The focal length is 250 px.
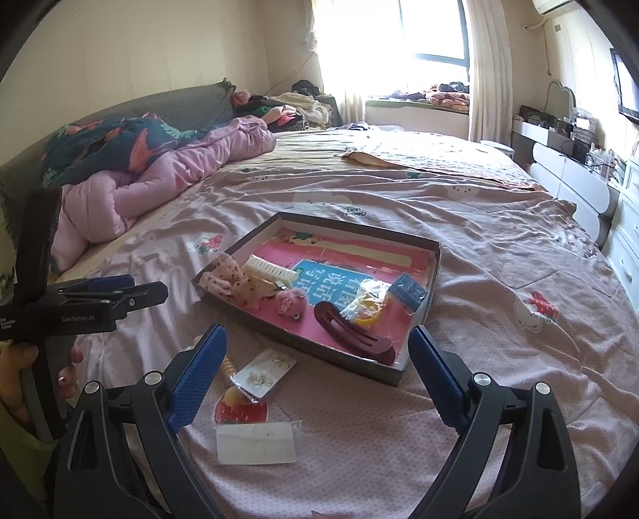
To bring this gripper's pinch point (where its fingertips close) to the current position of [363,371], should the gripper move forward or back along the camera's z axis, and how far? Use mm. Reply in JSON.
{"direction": "forward", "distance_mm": 87}

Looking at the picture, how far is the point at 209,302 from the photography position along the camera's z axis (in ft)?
1.06

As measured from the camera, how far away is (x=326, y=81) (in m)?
2.24

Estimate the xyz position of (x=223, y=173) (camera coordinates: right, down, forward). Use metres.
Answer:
(-0.334, -0.316, 0.790)

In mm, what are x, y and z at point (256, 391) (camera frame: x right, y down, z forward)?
(-58, 122, 204)

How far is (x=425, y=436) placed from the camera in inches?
6.32

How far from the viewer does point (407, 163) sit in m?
0.78

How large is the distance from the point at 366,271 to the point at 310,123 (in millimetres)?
2186

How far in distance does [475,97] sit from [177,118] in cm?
274.2

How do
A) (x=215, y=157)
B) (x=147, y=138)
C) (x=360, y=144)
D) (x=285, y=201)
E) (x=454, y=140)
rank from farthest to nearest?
(x=454, y=140), (x=360, y=144), (x=215, y=157), (x=147, y=138), (x=285, y=201)

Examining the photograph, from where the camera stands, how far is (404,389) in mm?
204

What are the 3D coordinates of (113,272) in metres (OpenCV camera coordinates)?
(-0.469, 0.024, 0.419)

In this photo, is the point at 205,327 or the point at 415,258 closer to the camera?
the point at 205,327

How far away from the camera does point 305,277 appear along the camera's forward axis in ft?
1.17

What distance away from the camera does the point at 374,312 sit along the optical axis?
0.891 ft

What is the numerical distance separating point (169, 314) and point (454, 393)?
1.182 ft

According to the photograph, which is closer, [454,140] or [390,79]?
[454,140]

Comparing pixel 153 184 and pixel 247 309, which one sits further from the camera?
pixel 153 184

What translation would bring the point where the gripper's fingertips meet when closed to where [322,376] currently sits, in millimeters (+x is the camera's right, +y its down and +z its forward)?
(4, 79, 100)

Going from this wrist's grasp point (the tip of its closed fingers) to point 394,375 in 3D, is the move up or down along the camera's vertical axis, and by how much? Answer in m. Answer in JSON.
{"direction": "down", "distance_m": 0.066}

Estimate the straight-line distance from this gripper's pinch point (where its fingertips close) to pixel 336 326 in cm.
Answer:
15.2

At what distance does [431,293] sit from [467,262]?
0.348ft

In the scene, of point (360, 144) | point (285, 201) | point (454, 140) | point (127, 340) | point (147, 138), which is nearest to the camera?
point (127, 340)

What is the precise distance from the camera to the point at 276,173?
75.2cm

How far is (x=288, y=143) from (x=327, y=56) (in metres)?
1.77

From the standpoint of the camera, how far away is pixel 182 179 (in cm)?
79.9

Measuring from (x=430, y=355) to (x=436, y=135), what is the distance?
5.625 feet
